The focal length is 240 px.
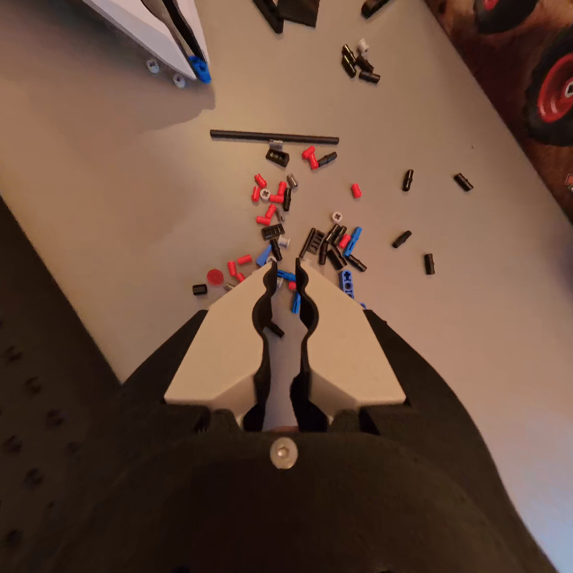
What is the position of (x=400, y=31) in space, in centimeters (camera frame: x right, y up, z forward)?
(9.4, 21.1, 19.9)

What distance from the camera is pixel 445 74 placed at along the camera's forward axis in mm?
200

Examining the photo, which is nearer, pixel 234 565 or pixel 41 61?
pixel 234 565

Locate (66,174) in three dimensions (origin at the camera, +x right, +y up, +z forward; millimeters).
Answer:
(-150, 77, 164)

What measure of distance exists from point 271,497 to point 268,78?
24.4 centimetres

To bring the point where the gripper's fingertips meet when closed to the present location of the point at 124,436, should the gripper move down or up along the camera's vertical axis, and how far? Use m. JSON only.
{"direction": "down", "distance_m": 0.049}

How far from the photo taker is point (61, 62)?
169 millimetres

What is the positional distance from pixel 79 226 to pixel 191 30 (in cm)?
14.3

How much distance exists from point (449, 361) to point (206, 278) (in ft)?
0.62

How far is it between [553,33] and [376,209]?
0.489 ft

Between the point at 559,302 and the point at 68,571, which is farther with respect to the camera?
the point at 559,302

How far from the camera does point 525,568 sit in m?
0.04

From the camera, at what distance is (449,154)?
19.5cm

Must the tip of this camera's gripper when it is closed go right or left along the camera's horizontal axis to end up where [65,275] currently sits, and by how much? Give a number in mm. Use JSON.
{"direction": "left", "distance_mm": 147}

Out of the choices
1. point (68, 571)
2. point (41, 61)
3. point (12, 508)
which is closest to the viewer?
point (68, 571)

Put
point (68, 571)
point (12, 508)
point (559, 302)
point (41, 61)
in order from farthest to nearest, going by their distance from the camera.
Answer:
point (559, 302)
point (41, 61)
point (12, 508)
point (68, 571)

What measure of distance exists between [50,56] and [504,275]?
37.3 cm

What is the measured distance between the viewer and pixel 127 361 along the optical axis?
159 millimetres

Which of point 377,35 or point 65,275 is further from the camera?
point 377,35

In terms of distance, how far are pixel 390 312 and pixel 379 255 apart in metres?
0.04

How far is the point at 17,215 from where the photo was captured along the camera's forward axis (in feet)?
0.52

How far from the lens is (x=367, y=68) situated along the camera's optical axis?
0.19m

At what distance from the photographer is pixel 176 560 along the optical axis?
1.46 inches

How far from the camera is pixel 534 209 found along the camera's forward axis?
0.651 feet

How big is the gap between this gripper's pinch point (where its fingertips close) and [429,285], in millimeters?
115

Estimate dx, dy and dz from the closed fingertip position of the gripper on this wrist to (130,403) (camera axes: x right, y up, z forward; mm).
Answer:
(-41, -45, -91)

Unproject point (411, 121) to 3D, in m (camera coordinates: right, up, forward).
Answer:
(0.101, 0.133, 0.194)
